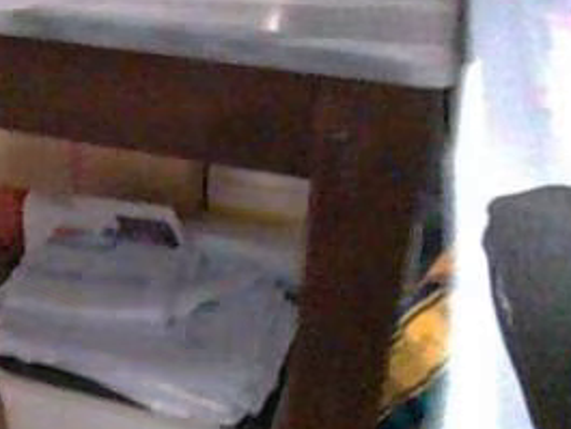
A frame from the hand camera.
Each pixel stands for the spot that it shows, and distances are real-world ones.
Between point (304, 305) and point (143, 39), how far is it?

7.7 in

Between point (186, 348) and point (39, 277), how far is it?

8.0 in

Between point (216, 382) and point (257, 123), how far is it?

19.1 in

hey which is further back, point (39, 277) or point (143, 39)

point (39, 277)

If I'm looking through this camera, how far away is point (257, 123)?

19.3 in

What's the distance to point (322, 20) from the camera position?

18.7 in

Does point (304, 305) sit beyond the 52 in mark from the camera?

no

